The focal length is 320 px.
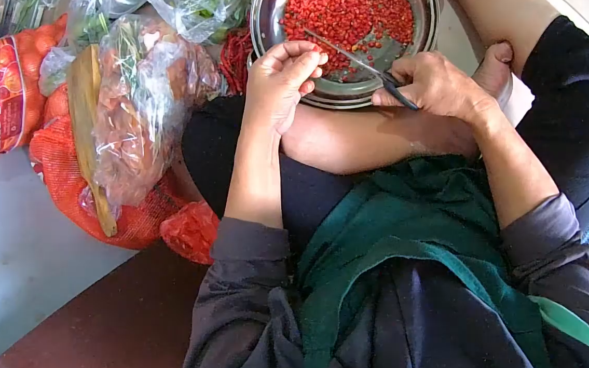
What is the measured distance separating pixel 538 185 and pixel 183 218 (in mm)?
570

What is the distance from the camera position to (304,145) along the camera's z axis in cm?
42.1

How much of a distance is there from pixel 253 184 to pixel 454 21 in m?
0.380

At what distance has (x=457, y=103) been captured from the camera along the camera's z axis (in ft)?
0.951

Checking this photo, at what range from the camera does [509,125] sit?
0.903 ft

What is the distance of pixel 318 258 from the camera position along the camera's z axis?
0.381 meters

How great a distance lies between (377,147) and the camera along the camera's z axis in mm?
427

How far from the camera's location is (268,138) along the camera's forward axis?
1.159 ft

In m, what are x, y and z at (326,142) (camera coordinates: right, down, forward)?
(0.042, -0.055, 0.421)

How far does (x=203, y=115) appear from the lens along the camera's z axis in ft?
1.649

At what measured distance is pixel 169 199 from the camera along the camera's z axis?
0.584m

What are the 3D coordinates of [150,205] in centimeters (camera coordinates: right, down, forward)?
(-27.9, 4.1, 57.3)

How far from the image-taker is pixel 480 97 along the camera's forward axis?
28.1 cm

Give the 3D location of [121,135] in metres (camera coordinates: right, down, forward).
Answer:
(-0.257, -0.069, 0.418)

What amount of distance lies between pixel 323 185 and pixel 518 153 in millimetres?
255
